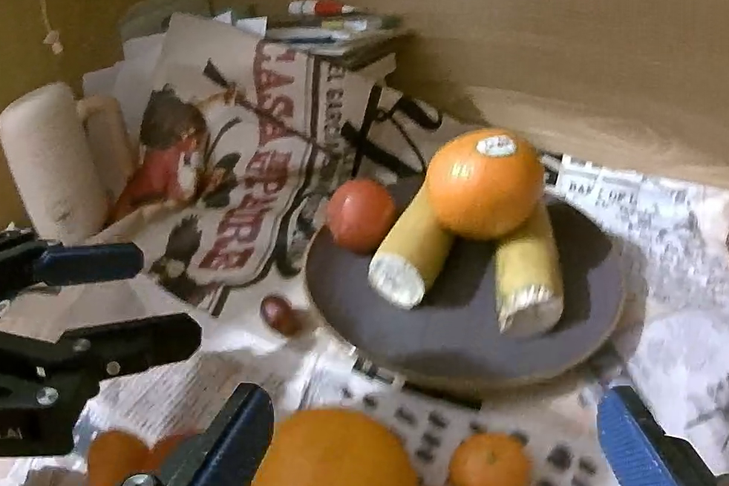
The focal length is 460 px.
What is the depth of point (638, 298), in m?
0.271
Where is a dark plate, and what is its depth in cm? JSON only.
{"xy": [469, 331], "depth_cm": 24.7}
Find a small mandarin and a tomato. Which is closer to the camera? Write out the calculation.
Small mandarin: pixel (489, 470), depth ≈ 16.2 cm
Tomato: pixel (361, 216), depth ≈ 27.8 cm
Comparison: 16.2 < 27.8
Closer to the camera: small mandarin
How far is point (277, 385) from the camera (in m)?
0.224
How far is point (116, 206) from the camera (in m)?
0.370
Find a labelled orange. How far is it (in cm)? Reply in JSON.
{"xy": [485, 182], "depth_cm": 23.2}
